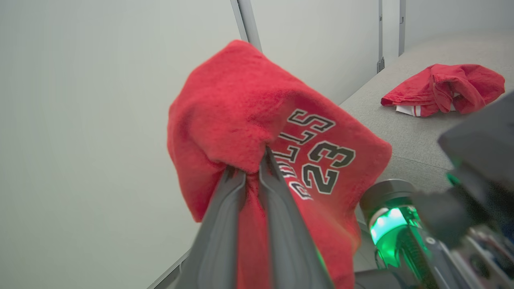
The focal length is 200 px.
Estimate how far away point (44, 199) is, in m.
0.389
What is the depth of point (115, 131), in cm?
45.4
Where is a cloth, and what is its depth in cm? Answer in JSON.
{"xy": [457, 87], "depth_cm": 34.4}
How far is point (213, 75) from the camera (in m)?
0.093
